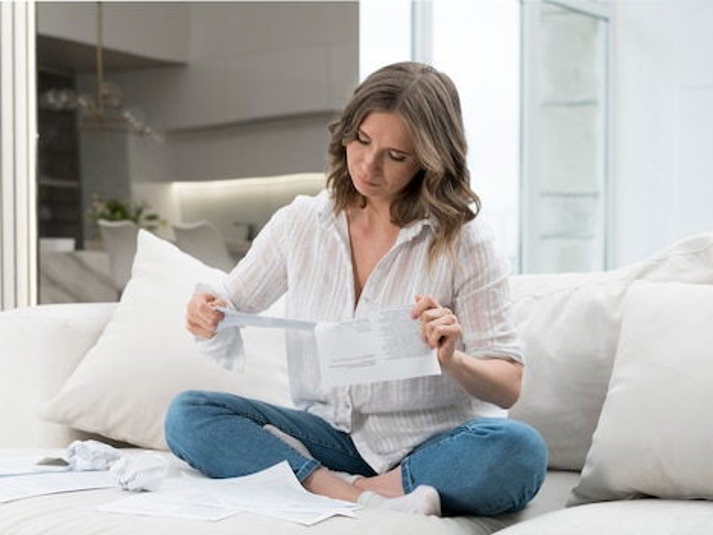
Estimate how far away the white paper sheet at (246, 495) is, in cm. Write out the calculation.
Edges: (108, 503), (356, 514)
Actual size ~ 35.9 cm
Apparent size = sqrt((356 - 108)**2 + (514 - 503)**2) = 248 px
Focal length ~ 1170 px
Depth = focal length * actual size / apparent size = 1170 * 35.9 / 248 = 169.4 cm
